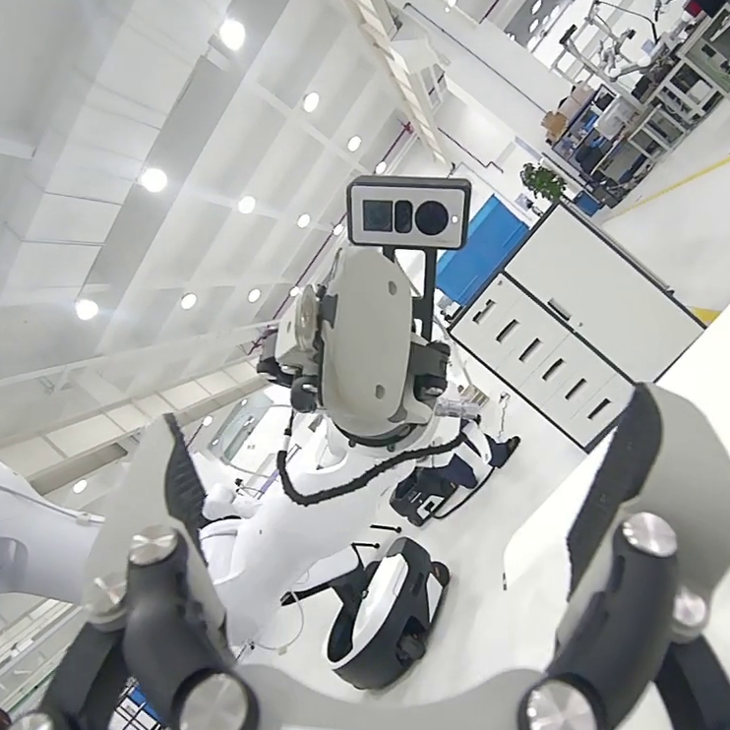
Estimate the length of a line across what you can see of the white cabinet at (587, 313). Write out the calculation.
Physical size: about 75.6 cm
Opposite edges: (518, 394), (632, 263)
Size in pixels = sqrt((632 - 518)^2 + (394 - 263)^2) = 174 px
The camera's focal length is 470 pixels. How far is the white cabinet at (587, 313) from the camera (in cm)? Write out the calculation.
Depth = focal length * physical size / size in pixels = 470 * 75.6 / 174 = 204.2 cm
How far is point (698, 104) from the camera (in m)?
4.746
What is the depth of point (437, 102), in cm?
582.5
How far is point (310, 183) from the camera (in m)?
5.545
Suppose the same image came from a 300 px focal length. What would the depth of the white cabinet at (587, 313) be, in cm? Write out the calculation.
Depth = focal length * physical size / size in pixels = 300 * 75.6 / 174 = 130.3 cm
